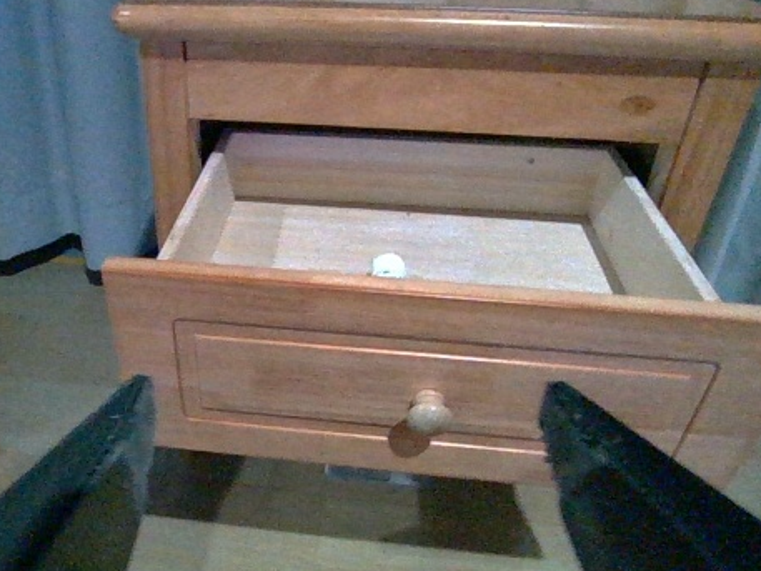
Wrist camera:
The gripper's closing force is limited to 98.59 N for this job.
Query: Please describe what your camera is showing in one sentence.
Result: A light wooden cabinet stands in front of blue curtains with its drawer pulled open and a small white object inside, while two dark gripper fingers show at the edges of the view.
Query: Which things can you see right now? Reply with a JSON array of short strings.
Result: ["wooden cabinet", "open drawer", "round knob", "small white object", "blue curtains", "floor", "dark gripper fingers"]
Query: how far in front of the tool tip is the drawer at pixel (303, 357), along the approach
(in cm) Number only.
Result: 22.3
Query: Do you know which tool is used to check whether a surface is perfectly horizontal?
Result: A spirit level
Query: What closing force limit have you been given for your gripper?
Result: 98.59 N
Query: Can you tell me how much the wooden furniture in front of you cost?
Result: No, I can't tell its price from a photo.
